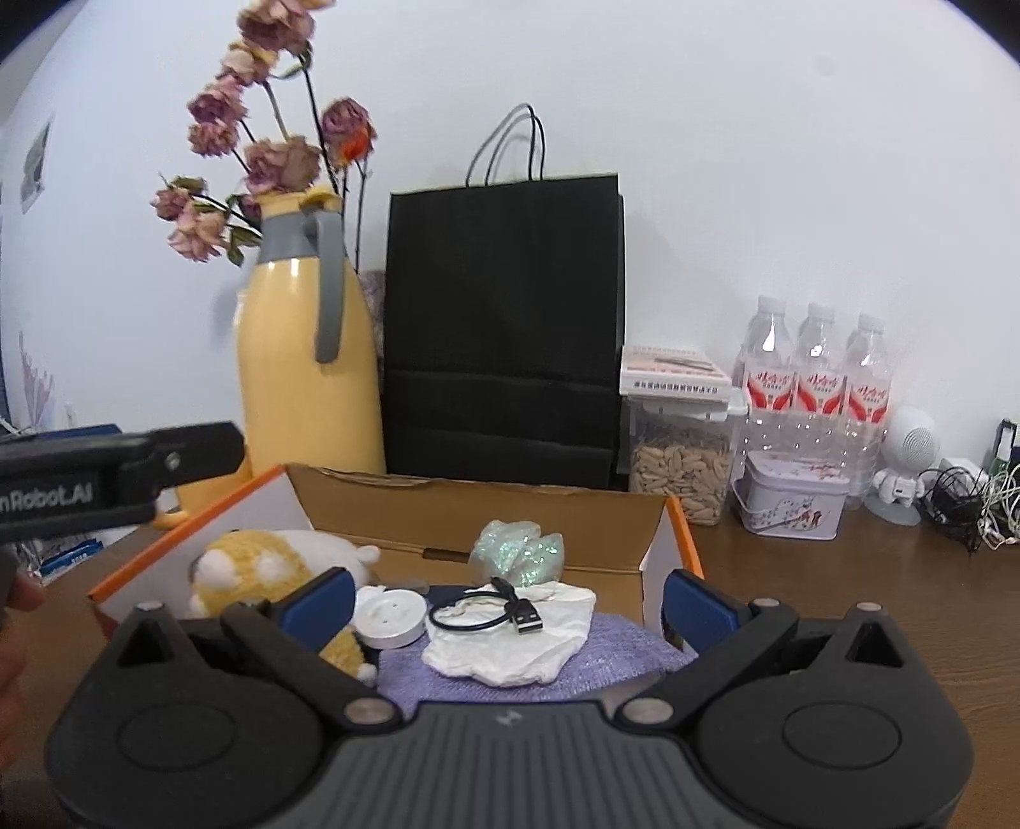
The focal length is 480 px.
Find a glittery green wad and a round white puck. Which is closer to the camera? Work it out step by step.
Glittery green wad: pixel (520, 549), depth ≈ 30.5 cm
Round white puck: pixel (391, 614), depth ≈ 23.8 cm
Depths: 23.8 < 30.5
Closer to the camera: round white puck
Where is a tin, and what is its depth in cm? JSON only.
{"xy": [791, 501], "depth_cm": 39.4}
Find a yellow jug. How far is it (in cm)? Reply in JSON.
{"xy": [300, 358], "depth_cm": 36.9}
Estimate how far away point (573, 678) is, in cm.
18.6
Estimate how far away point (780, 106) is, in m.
0.371
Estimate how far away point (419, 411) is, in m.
0.512
